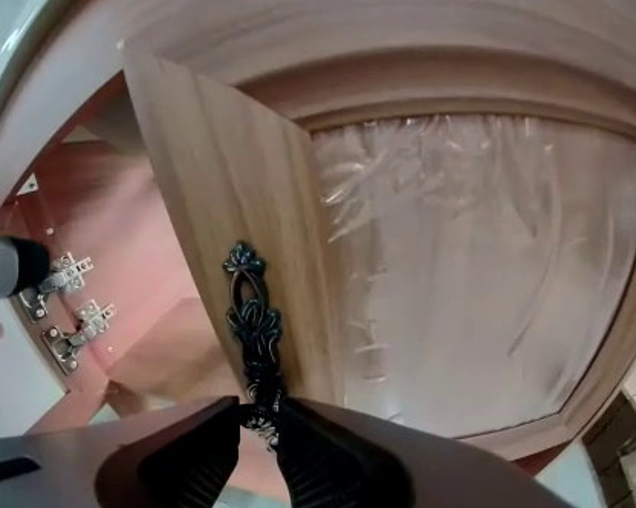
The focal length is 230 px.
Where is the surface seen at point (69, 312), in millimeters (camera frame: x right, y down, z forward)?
(-300, 65, 173)

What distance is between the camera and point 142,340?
0.281 metres

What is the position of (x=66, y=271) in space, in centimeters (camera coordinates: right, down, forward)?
(-30.4, 1.2, 17.8)

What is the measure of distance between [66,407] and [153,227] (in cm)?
32.9

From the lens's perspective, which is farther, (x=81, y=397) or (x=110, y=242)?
(x=110, y=242)

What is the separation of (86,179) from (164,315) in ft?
0.884

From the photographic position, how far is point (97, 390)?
0.179 meters

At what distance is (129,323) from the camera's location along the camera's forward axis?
0.890 ft

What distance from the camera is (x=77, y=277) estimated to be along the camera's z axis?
0.194m

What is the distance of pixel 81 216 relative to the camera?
0.212m

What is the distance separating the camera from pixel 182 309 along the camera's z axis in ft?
1.233

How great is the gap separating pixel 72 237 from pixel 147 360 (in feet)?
0.667

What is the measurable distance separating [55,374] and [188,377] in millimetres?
168

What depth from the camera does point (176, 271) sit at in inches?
16.18

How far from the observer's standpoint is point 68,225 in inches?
7.47

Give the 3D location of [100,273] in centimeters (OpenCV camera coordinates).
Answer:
(-30.5, 1.9, 23.4)

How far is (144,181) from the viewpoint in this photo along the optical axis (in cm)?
33.8

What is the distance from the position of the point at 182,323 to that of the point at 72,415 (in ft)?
0.723

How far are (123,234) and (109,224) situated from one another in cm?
3.0
